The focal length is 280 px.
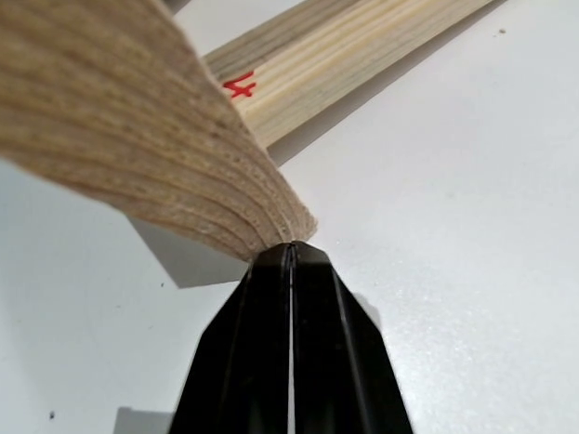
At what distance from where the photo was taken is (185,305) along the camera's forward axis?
104 millimetres

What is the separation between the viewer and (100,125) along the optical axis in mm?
42

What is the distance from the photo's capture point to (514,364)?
0.254ft

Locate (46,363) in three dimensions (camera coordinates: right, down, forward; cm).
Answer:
(-9.2, 5.5, 10.3)

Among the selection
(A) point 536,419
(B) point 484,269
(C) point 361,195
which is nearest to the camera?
(A) point 536,419

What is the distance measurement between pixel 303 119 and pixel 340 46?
0.028 meters

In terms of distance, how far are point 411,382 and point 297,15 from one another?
13.3cm

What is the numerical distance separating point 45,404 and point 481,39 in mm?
233

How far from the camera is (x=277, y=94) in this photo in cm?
9.9

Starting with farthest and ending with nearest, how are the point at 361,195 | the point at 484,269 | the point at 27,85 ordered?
the point at 361,195, the point at 484,269, the point at 27,85

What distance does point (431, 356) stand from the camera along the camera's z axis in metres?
0.083

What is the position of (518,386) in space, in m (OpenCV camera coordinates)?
(0.063, 0.047, 0.075)

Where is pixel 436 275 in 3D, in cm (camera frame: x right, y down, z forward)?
(4.9, 2.0, 9.3)

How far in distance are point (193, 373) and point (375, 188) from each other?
0.088m

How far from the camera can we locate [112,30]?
0.038 metres

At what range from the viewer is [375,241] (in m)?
0.102

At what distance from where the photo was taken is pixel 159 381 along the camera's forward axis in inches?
3.64

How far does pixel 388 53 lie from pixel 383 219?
67 mm

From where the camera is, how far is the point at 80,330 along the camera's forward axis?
107 mm

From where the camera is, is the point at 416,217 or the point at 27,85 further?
the point at 416,217

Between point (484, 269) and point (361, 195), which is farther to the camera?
point (361, 195)

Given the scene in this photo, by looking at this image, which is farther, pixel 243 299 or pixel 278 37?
pixel 278 37

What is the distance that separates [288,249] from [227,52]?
0.251ft
